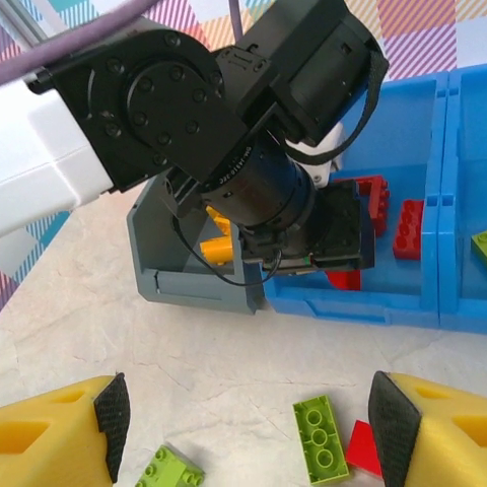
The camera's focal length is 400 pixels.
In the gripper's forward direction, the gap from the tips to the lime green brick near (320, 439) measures 6.1 inches.
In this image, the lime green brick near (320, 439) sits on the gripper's right.
